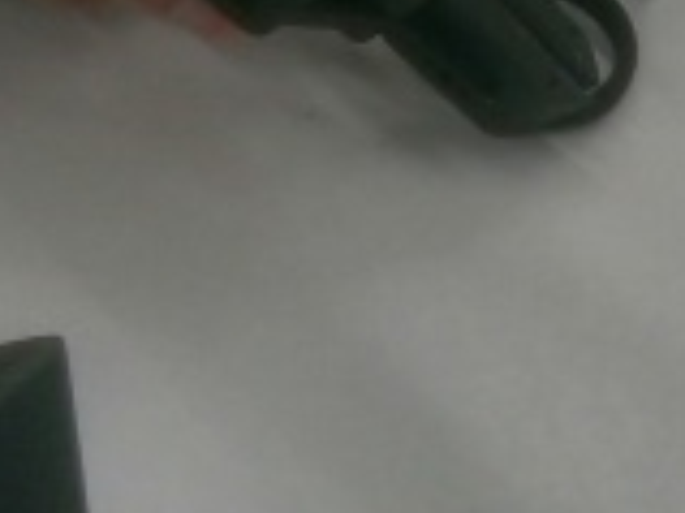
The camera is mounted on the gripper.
the spot at column 519, row 424 vs the spot at column 19, row 204 farther: The spot at column 19, row 204.
distance camera to the spot at column 200, row 278: 20.0 centimeters.
farther from viewpoint the spot at column 152, row 355 vs the spot at column 75, row 161: The spot at column 75, row 161.
